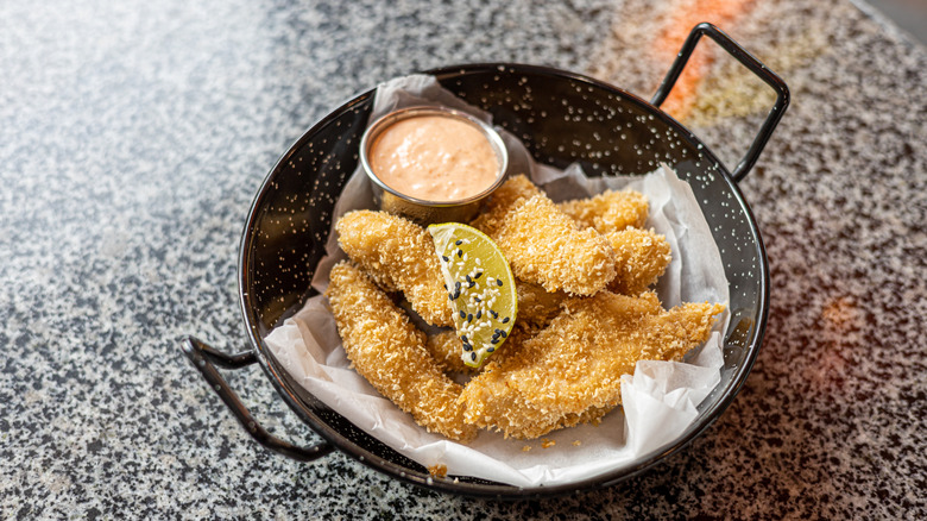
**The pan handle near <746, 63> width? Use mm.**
53 mm

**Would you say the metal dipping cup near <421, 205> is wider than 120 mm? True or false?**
false

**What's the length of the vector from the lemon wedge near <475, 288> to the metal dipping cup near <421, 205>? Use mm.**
49 mm

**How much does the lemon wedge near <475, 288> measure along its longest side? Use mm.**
54 mm

